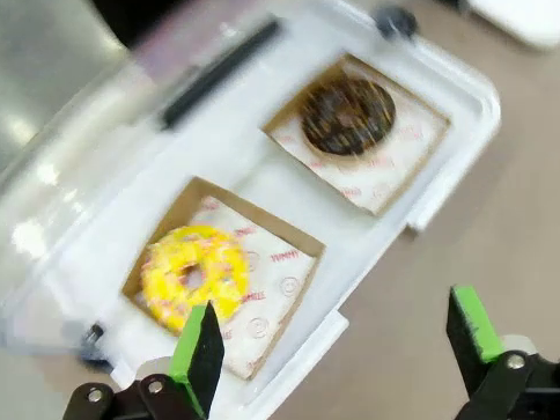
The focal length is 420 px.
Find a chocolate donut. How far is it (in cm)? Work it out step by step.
Pixel: (348, 115)
Opposite edges: (301, 116), (395, 116)
Size in pixels = 395 - 301 = 94 px
Real size: about 9.0 cm
Distance from the camera = focal length * real size / size in pixels = 420 * 9.0 / 94 = 40.2 cm
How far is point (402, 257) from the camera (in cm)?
37.4
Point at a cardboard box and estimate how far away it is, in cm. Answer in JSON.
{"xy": [197, 190], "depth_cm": 37.9}
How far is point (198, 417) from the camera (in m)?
0.079
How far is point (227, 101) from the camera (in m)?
0.442
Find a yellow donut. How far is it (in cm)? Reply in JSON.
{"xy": [204, 248], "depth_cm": 34.5}
